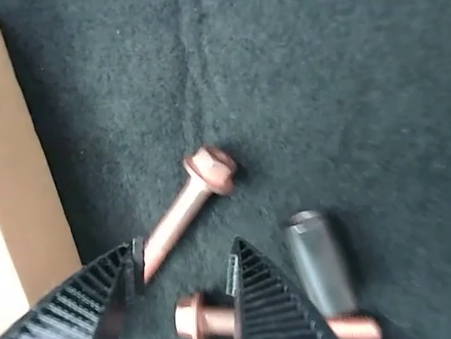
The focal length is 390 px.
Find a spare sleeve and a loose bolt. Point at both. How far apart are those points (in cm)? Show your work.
Spare sleeve: pixel (317, 256), depth ≈ 14.0 cm
Loose bolt: pixel (194, 202), depth ≈ 15.0 cm
Difference across the image ≈ 4.7 cm
Depth difference = 15.0 - 14.0 = 1.0 cm
Distance = sqrt(difference across the image^2 + depth difference^2) = sqrt(4.7^2 + 1.0^2) = 4.8 cm
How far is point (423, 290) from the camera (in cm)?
14.4
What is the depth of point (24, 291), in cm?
15.1
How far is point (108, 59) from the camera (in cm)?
15.6
